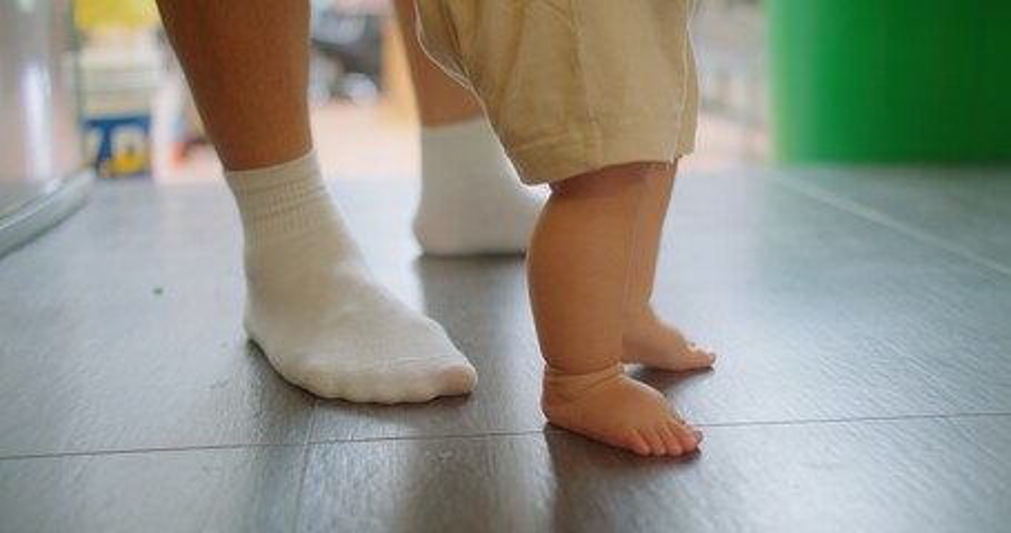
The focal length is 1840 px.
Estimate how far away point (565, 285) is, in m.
1.12
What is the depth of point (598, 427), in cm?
112.9
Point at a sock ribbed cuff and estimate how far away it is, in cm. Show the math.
Location: (283, 200)
Edge pixels: (236, 203), (329, 196)
Size in pixels = √((329 − 236)² + (203 − 196)²) = 93 px
True size ≈ 6.9 cm
Distance = focal length × true size ÷ size in pixels = 1840 × 6.9 ÷ 93 = 136.5 cm
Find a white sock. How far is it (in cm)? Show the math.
Location: (332, 298)
Edge pixels: (227, 172), (414, 400)
Size in pixels = √((414 − 227)² + (400 − 172)²) = 295 px
True size ≈ 21.2 cm
Distance = focal length × true size ÷ size in pixels = 1840 × 21.2 ÷ 295 = 132.2 cm
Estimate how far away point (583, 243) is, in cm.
111.6
